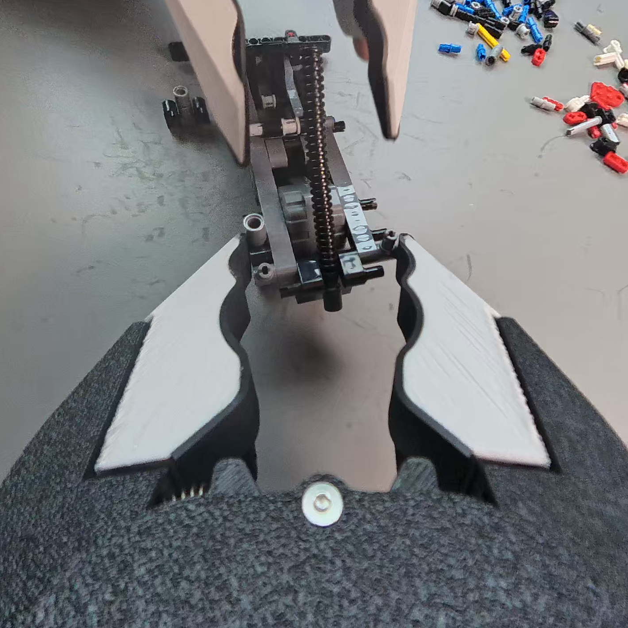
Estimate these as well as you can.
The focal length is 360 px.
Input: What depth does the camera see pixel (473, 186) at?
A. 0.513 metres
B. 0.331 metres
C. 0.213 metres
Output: C
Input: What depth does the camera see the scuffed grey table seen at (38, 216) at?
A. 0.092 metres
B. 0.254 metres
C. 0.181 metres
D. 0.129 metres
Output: C
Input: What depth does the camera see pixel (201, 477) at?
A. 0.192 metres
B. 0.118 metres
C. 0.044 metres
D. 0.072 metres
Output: D
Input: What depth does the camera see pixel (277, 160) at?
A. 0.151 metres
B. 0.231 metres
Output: A
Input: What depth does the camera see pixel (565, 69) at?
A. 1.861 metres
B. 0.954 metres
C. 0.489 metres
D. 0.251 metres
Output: D
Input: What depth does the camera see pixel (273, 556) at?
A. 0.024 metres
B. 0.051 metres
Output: B
